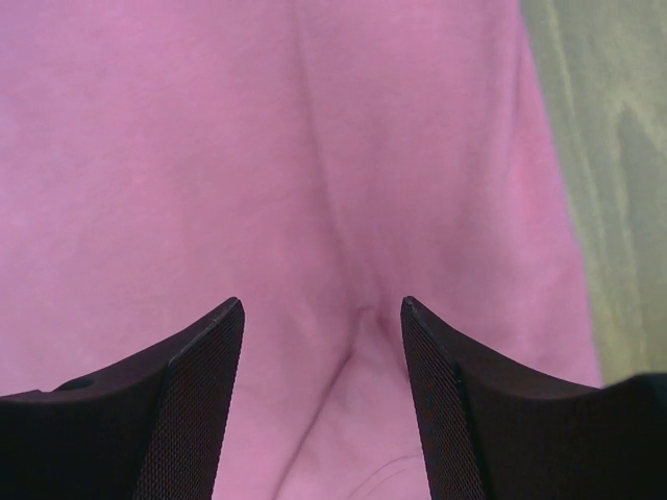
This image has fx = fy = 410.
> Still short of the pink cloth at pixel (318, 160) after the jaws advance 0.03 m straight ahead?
Yes.
